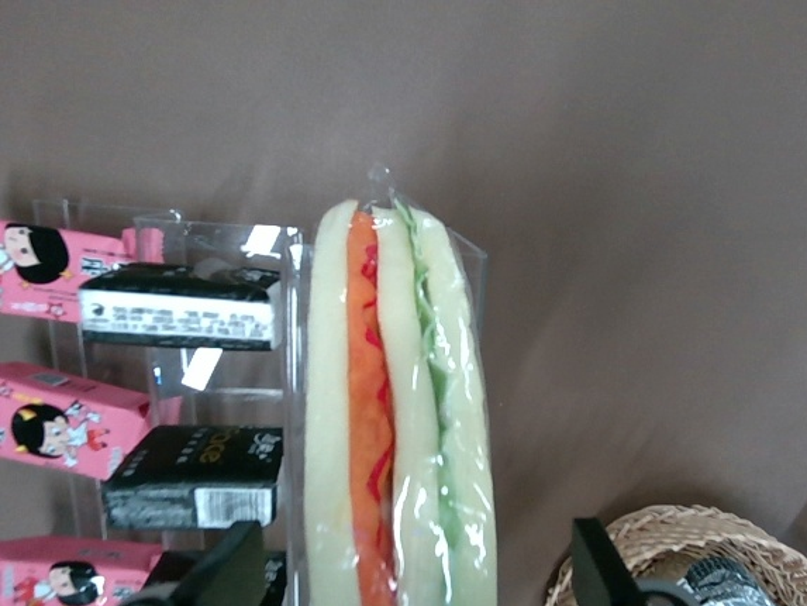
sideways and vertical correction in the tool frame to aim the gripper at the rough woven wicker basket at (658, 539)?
Right: 14.5cm, down: 10.9cm.
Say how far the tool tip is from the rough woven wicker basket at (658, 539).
26.9cm.
